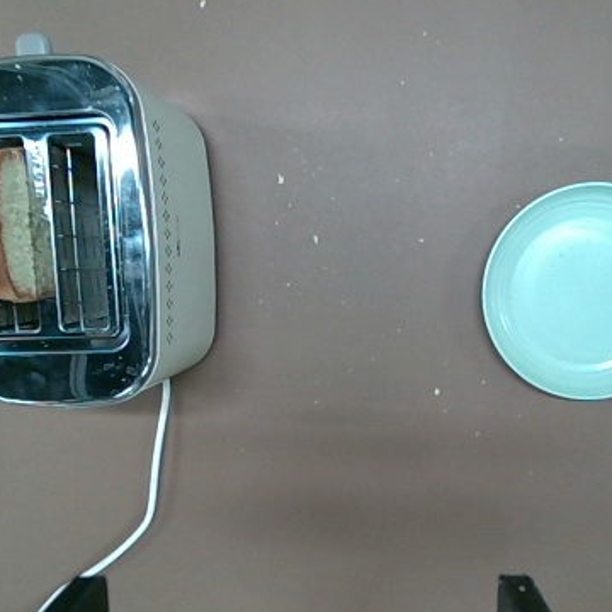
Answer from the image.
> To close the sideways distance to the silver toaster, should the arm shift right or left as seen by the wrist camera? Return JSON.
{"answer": "left"}
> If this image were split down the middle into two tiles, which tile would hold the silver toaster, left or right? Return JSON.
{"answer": "left"}
